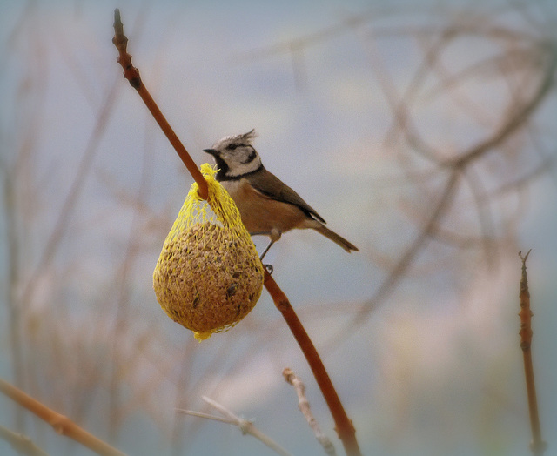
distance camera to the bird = 62.6 centimetres
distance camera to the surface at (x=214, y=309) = 46.9 centimetres
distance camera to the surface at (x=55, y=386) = 67.5 centimetres
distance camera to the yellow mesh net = 47.5 centimetres
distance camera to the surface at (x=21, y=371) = 64.8 centimetres
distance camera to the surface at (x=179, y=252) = 48.3 centimetres
